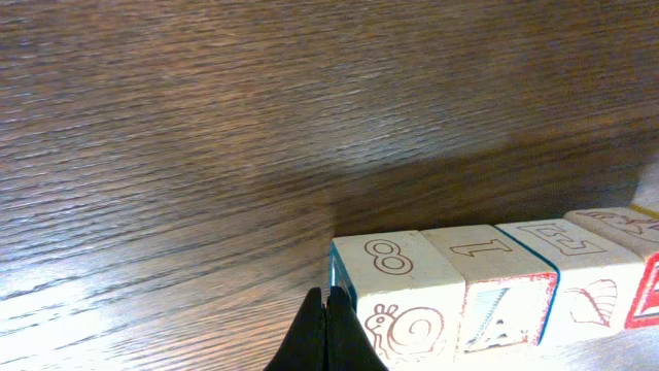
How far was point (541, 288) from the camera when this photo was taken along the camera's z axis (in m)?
0.096

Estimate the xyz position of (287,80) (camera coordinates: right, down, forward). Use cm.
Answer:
(-1.1, -2.8, 9.0)

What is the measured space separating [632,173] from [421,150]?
105 millimetres

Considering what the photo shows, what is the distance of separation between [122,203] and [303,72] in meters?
0.060

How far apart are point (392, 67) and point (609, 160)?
0.105 meters

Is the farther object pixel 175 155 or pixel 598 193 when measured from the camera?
pixel 598 193

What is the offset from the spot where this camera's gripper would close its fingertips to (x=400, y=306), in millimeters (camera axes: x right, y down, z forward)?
(19, -2, -8)

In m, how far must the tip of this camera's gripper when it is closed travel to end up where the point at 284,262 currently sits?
0.022

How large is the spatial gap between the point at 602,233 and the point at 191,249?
137mm

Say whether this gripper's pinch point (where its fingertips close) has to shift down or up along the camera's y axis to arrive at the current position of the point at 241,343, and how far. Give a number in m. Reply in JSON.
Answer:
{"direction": "down", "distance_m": 0.021}

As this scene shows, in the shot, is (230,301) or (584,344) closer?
(230,301)

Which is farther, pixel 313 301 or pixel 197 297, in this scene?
pixel 197 297

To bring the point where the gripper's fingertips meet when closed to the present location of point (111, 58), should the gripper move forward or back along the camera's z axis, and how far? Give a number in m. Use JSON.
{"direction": "back", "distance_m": 0.018}

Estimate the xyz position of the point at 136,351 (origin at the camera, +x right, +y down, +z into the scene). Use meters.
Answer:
(-0.062, 0.053, 0.106)

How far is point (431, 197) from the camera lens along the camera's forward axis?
11.6 centimetres

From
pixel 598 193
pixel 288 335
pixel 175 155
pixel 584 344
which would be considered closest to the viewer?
pixel 288 335

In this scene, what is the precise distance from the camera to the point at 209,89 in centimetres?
8.5

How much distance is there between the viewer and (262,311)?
11.3 centimetres

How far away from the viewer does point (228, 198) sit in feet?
0.317

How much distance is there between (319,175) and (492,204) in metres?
0.069

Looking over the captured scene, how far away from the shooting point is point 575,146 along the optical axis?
127 mm

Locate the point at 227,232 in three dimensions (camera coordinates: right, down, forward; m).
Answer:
(-0.031, 0.014, 0.100)

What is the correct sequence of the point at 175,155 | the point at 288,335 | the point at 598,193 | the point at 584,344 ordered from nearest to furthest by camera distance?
the point at 288,335 < the point at 175,155 < the point at 598,193 < the point at 584,344

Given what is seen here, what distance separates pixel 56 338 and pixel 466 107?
5.63 inches

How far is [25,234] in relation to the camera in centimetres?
8.5

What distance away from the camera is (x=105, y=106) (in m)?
0.080

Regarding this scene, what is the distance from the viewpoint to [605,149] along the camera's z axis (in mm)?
132
